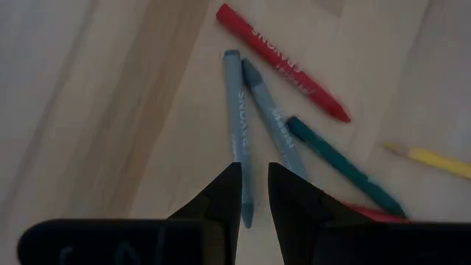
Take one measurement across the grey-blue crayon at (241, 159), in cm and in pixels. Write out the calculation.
Real span ≈ 8.9 cm
Edges: (231, 50), (248, 228)
Span in pixels = √((248 - 231)² + (228 - 50)²) = 179 px
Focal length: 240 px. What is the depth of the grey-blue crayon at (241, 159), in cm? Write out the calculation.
Depth = focal length × real span / span in pixels = 240 × 8.9 / 179 = 11.9 cm
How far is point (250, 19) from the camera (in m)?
0.117
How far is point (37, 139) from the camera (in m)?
0.105
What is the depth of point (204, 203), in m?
0.068
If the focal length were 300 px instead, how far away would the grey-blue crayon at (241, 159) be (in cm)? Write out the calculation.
Depth = focal length × real span / span in pixels = 300 × 8.9 / 179 = 14.9 cm
